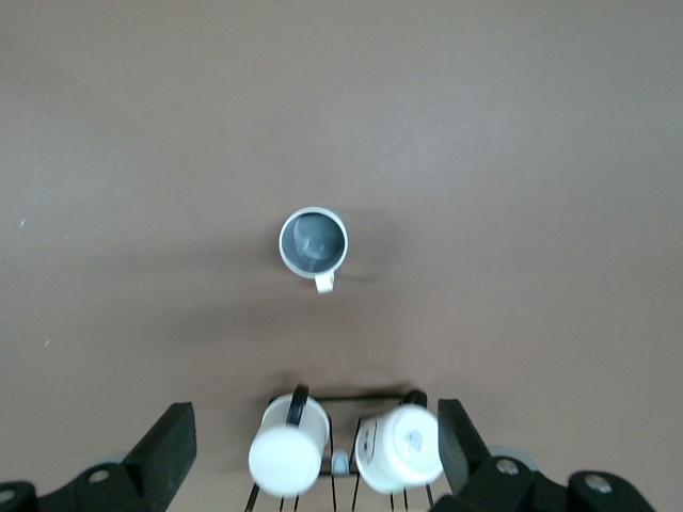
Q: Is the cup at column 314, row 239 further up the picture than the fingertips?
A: yes
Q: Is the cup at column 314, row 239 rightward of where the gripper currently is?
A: no
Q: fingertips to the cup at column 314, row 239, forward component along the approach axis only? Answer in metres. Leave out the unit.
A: 0.421
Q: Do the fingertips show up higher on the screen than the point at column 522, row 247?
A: no
